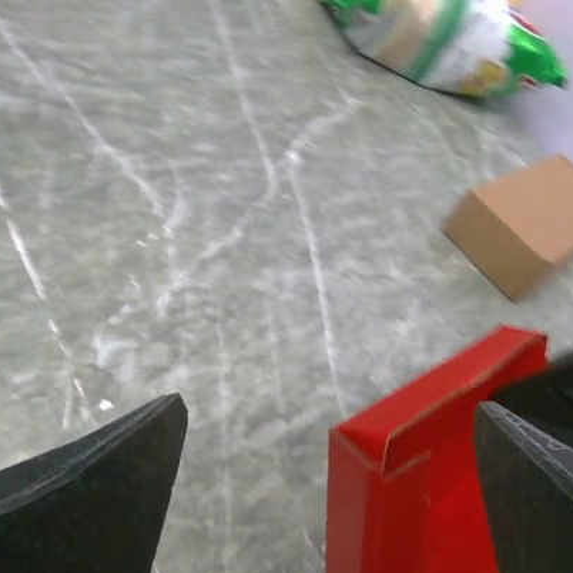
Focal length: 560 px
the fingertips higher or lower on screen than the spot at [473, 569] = Higher.
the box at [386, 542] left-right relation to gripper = Right.
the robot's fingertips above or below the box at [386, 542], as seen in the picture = Above.
